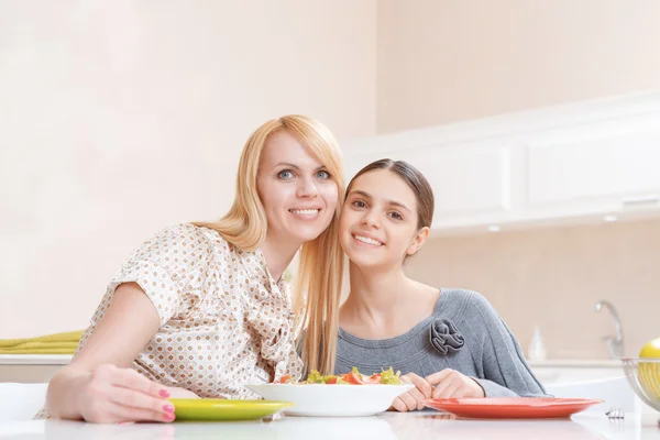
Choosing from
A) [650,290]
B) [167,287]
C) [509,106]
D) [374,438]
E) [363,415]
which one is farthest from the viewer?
[509,106]

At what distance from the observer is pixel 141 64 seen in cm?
413

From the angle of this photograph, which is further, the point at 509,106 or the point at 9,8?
the point at 509,106

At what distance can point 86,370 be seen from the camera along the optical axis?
4.17 feet

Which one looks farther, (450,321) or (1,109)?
(1,109)

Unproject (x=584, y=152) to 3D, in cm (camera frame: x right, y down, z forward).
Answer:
(117, -31, 390)

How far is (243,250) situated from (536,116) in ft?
8.76

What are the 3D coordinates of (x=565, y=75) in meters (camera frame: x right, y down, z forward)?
(1.29, -0.79, 4.64)

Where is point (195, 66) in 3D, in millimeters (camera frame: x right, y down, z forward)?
(-703, -801, 4418)

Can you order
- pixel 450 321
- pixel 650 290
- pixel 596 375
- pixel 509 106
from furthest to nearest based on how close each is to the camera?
1. pixel 509 106
2. pixel 650 290
3. pixel 596 375
4. pixel 450 321

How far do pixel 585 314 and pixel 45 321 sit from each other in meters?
2.62

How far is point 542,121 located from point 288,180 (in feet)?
8.28

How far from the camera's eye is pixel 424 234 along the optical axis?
201 cm

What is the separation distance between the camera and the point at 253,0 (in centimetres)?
481

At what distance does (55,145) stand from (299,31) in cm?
191

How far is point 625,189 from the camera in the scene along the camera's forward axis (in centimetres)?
377

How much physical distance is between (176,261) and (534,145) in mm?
2864

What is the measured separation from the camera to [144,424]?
1.04 metres

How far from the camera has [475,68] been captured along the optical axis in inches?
199

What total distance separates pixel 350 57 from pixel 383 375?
4.37 m

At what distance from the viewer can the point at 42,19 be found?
3715 mm

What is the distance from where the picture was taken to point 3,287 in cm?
347

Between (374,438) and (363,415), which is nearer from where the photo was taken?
(374,438)
